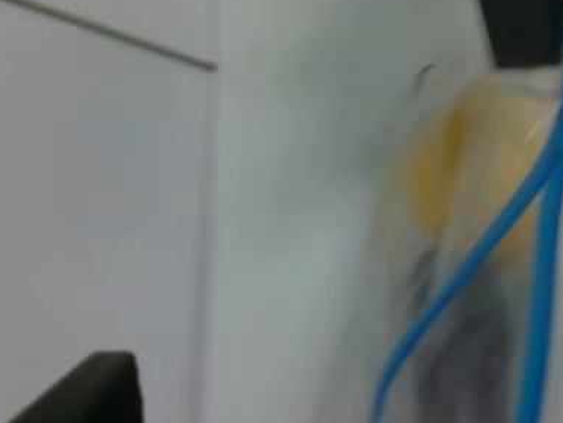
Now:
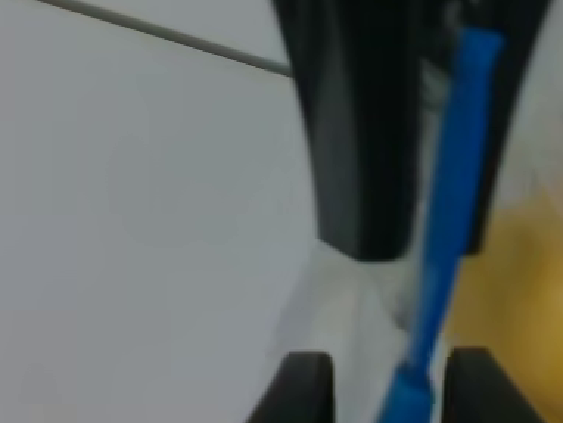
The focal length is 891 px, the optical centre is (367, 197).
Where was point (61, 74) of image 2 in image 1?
out of view
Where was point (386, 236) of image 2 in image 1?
moved
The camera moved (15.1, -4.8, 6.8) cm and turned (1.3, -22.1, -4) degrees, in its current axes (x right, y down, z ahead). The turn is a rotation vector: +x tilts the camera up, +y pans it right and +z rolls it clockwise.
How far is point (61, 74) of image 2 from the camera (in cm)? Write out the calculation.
In image 1: out of view, so can't triangulate
Depth ≈ 44.7 cm
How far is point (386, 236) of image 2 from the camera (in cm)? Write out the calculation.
In image 1: it moved, so can't triangulate
Depth ≈ 11.5 cm
